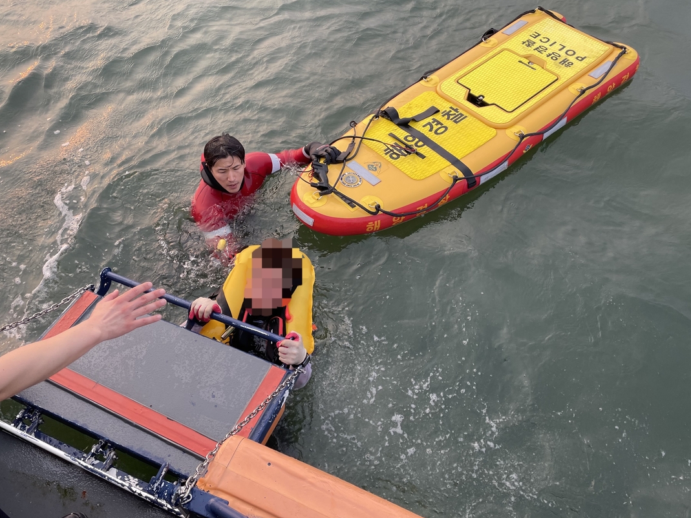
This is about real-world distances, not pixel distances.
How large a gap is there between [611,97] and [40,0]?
8.65 meters

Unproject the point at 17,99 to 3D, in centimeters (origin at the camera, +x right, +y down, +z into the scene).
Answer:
(-428, -208, 629)

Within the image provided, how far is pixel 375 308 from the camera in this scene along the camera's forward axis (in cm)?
455

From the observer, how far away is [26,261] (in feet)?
15.6

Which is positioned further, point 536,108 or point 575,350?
point 536,108

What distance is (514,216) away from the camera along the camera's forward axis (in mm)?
5206

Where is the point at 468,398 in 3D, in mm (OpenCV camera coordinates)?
(1001, 1129, 4024)

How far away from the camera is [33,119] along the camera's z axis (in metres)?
6.12

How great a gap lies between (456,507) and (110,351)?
2.58 metres

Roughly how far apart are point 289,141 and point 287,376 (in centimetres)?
369

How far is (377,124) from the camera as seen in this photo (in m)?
5.38

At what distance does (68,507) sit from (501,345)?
3338 millimetres

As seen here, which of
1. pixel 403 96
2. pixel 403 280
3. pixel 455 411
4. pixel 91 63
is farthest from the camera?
pixel 91 63

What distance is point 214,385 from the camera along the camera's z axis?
2896 millimetres

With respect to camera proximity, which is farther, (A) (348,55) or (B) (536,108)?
(A) (348,55)

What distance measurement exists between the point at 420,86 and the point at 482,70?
0.76 metres

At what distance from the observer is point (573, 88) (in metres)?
5.57

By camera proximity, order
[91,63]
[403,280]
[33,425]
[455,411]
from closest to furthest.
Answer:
1. [33,425]
2. [455,411]
3. [403,280]
4. [91,63]

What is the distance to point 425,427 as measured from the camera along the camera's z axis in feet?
12.7

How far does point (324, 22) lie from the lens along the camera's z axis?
721 centimetres

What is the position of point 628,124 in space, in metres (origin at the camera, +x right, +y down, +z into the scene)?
(3.39, -1.62, 5.89)

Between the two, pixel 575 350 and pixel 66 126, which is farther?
pixel 66 126

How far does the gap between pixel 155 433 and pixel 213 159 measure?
221cm
